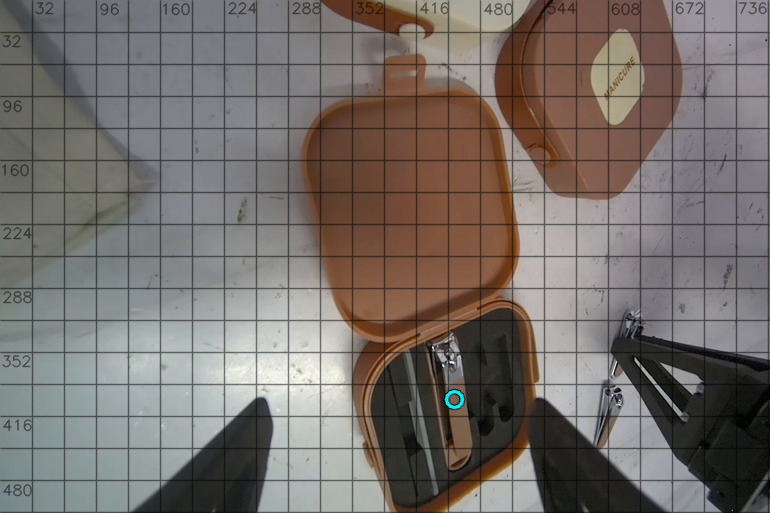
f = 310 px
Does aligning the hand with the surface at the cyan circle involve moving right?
yes
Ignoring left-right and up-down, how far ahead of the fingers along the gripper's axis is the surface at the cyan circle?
Roughly 5.4cm.
